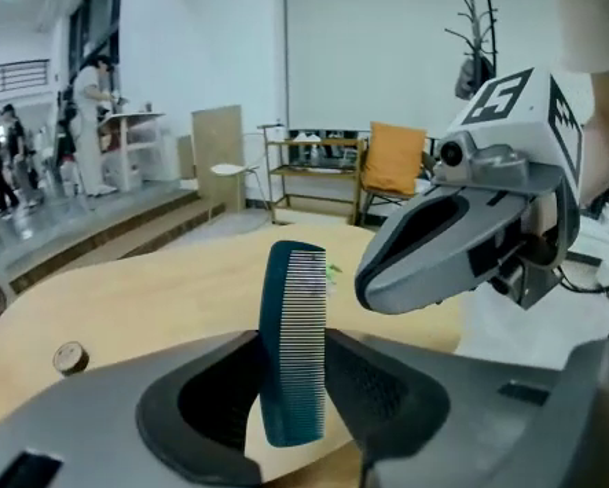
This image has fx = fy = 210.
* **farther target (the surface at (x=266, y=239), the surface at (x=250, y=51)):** the surface at (x=250, y=51)
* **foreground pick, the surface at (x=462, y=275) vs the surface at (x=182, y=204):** the surface at (x=462, y=275)
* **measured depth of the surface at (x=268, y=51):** 1.30 m
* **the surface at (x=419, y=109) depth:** 1.37 m
